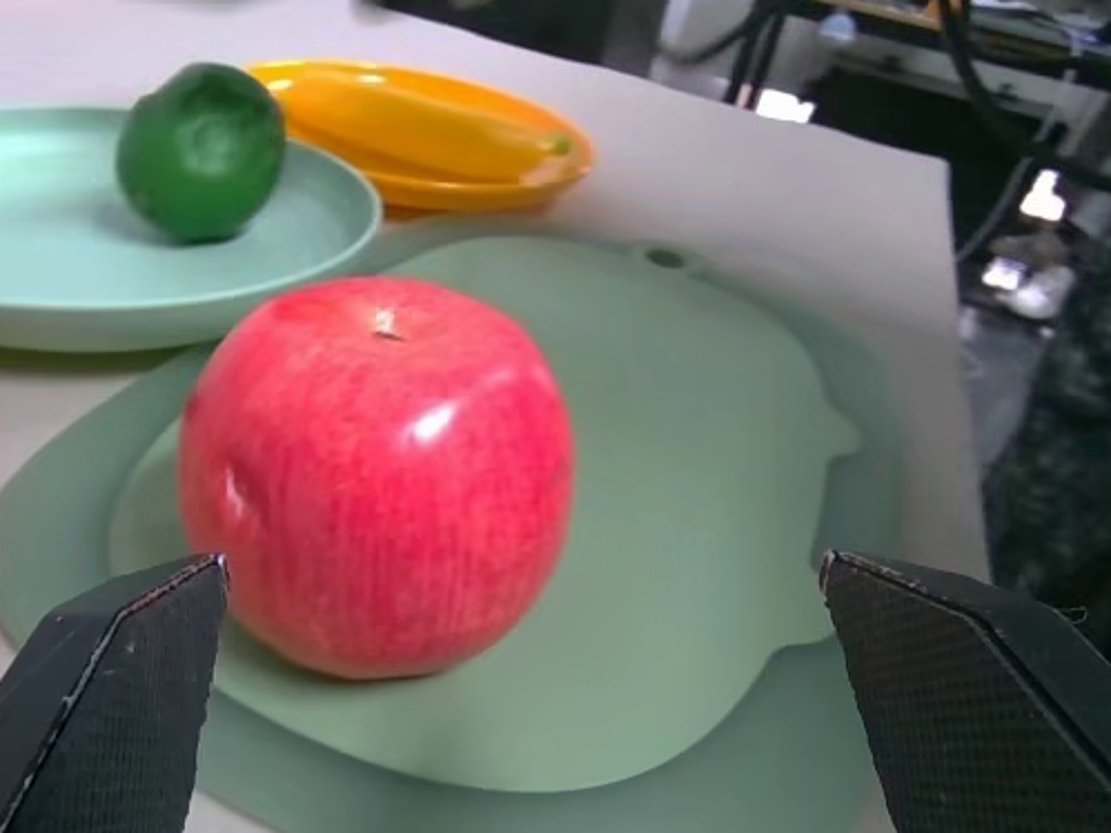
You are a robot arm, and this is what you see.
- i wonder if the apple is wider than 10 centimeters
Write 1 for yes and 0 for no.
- 0
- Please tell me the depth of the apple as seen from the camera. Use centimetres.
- 14.2 centimeters
